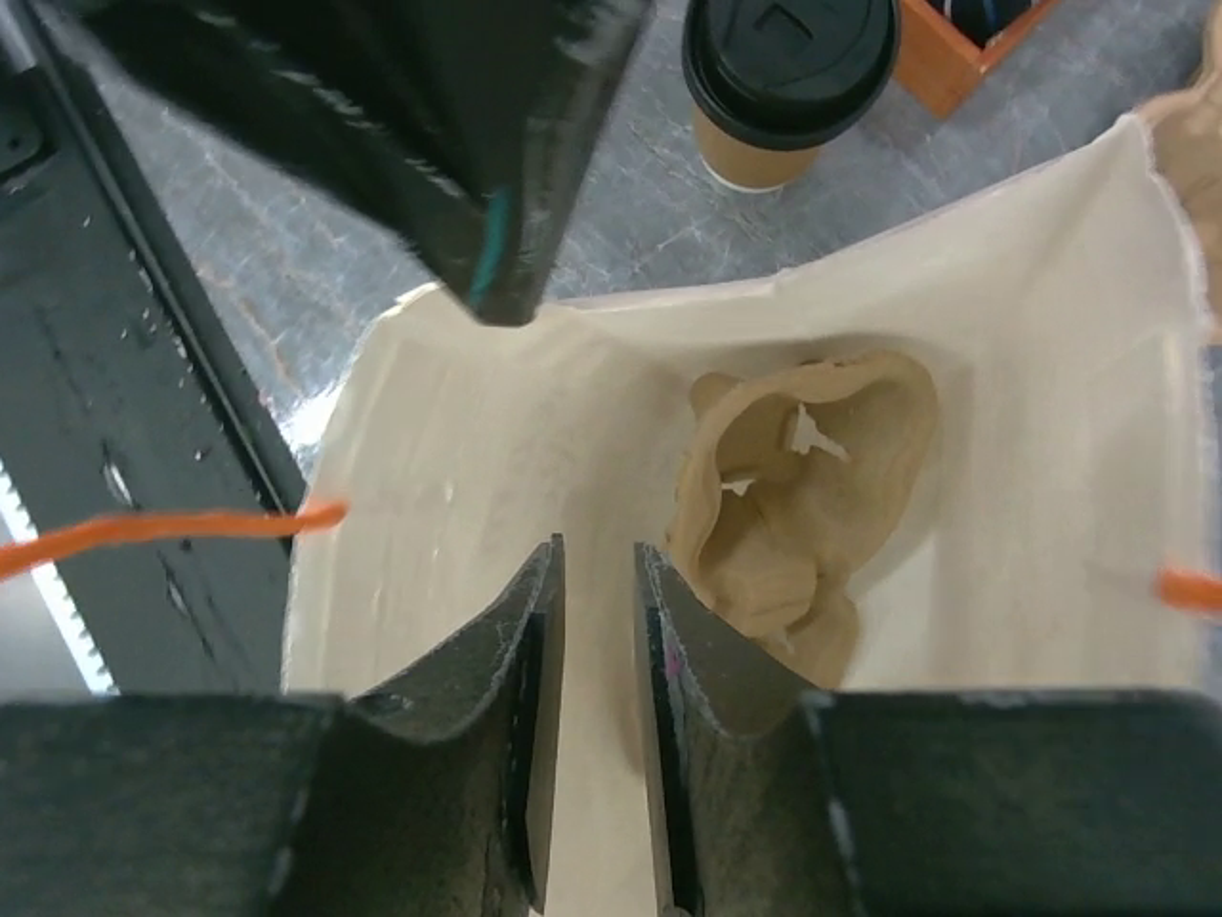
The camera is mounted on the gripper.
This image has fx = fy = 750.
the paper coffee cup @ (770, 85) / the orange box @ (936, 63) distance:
13.1 cm.
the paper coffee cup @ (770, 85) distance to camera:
28.9 cm.
